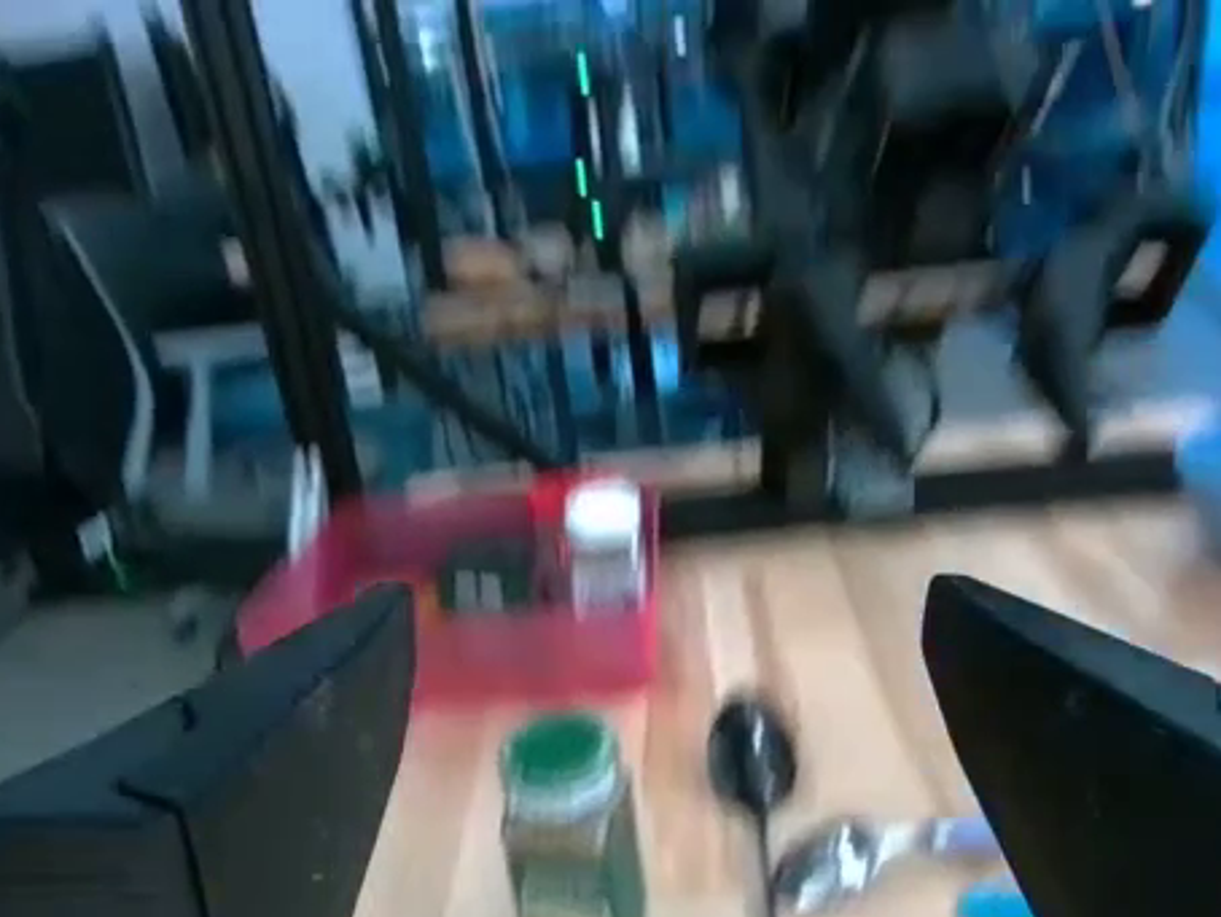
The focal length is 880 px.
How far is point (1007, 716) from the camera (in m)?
0.095
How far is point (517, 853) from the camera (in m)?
0.323
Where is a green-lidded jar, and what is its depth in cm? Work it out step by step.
Pixel: (574, 861)
Edges: (505, 853), (636, 835)
Span in pixels = sqrt((636 - 505)^2 + (853 - 835)^2) = 132 px
Real span: about 5.0 cm
Distance = focal length * real span / span in pixels = 880 * 5.0 / 132 = 33.3 cm
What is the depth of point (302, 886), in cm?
7.6
